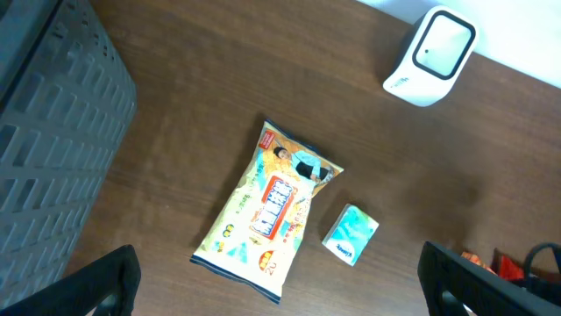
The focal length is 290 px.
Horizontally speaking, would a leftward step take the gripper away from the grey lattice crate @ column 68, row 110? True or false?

False.

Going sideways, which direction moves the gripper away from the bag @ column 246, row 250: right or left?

Right.

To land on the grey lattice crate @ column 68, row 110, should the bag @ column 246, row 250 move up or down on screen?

Up.

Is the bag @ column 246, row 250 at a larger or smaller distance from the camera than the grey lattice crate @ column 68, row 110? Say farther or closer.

Farther.

